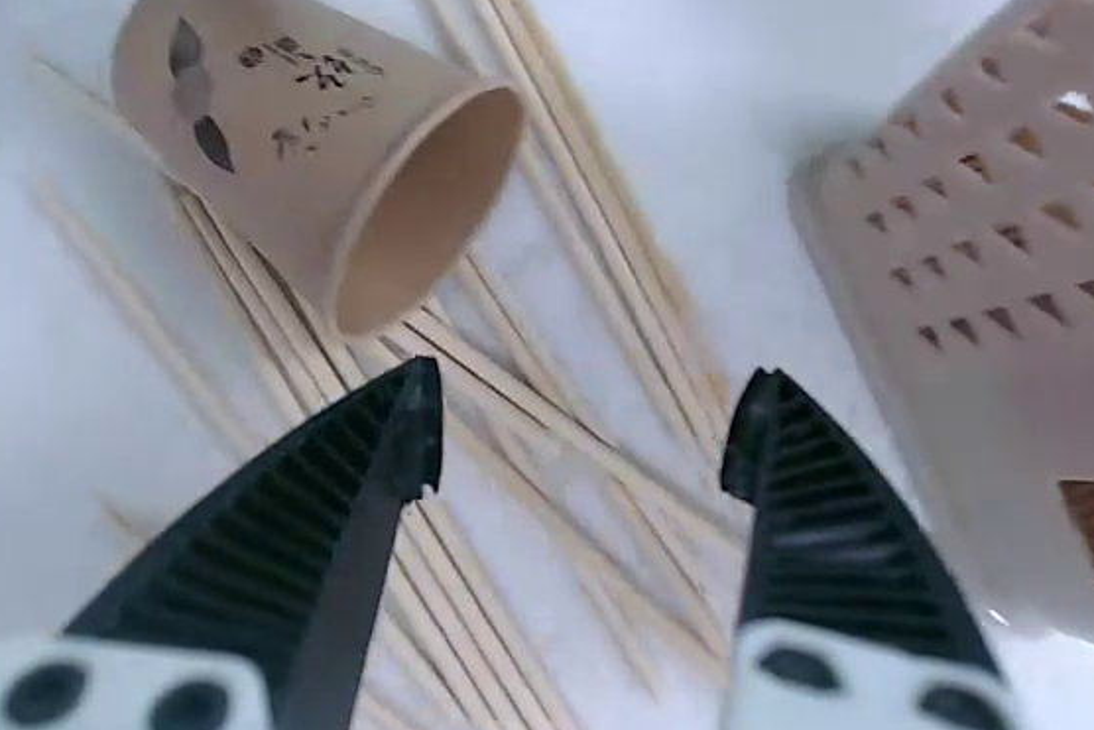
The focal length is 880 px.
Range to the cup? around 17.8 cm
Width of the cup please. around 5.5 cm
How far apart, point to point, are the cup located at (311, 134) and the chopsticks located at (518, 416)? around 10.5 cm
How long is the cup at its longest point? around 9.9 cm
